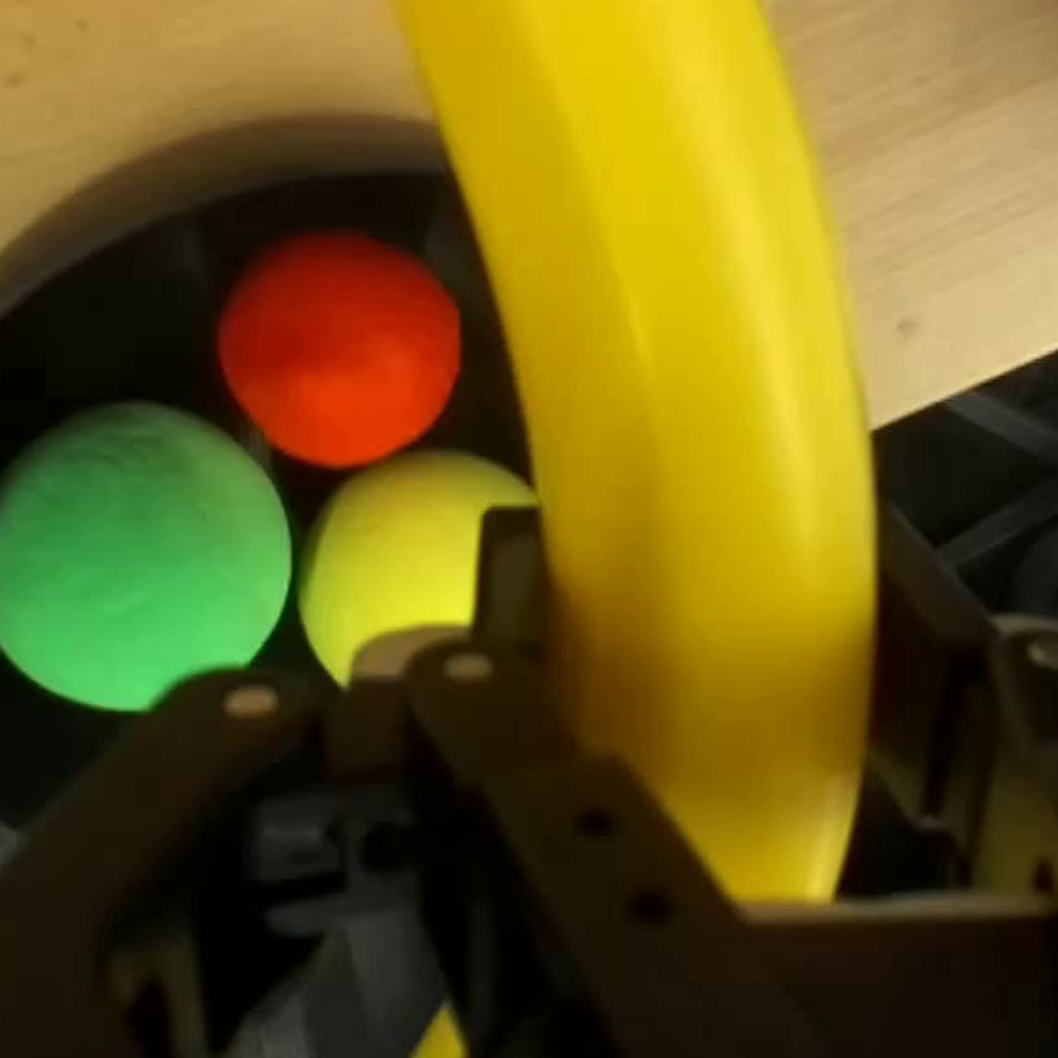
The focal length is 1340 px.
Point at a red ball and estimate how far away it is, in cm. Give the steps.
Position in the image: (342, 314)
Edge pixels: (256, 262), (424, 429)
Span in the image = sqrt((424 - 256)^2 + (429 - 262)^2) = 237 px
Actual span ≈ 4.3 cm
Distance = focal length * actual span / span in the image = 1340 * 4.3 / 237 = 24.3 cm
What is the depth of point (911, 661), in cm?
13.7
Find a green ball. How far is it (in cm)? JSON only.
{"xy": [139, 524], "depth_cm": 24.3}
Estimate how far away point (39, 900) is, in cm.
9.4
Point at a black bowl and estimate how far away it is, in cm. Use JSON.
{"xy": [82, 327], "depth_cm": 25.8}
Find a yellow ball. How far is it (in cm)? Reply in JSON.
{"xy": [398, 533], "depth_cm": 25.6}
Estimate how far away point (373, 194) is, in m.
0.251
